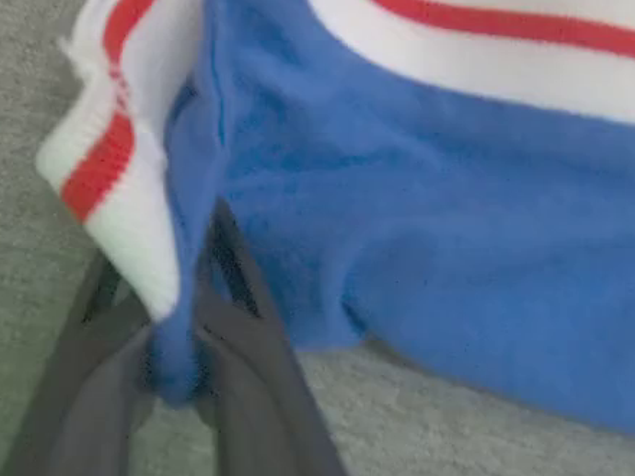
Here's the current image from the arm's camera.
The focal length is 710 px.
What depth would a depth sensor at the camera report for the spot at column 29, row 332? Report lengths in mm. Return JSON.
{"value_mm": 93}

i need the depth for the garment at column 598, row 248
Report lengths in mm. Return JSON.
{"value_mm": 121}

